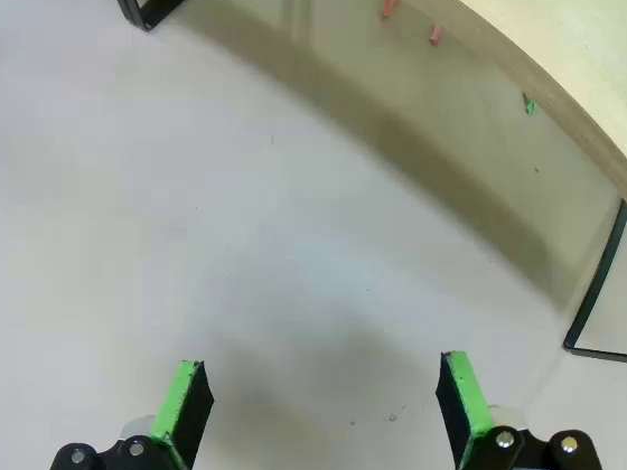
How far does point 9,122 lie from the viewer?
0.781 feet

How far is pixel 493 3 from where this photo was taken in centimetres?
10.4

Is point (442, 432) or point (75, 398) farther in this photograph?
point (442, 432)

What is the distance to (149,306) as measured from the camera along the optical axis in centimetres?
23.5

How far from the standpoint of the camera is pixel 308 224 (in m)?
0.253

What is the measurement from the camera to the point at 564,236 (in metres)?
0.273

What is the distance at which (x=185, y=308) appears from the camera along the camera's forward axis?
238 millimetres

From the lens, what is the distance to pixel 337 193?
257 millimetres

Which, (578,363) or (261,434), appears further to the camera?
(578,363)

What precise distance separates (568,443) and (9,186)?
33.5 cm

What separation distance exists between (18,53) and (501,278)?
0.413m

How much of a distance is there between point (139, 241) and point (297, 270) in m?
0.101

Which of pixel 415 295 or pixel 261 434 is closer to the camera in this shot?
pixel 261 434

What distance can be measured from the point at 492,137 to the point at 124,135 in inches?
10.22

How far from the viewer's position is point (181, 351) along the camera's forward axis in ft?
0.767

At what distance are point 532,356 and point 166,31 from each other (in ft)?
1.174

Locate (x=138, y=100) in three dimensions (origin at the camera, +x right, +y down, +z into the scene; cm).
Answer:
(-12.0, -9.3, 25.1)

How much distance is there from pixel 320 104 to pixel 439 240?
4.72 inches

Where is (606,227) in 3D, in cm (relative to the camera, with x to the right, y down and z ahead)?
(24.6, -0.9, 28.0)

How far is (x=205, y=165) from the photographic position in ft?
0.821

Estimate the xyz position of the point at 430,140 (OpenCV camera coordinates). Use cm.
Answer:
(8.1, -6.6, 26.9)
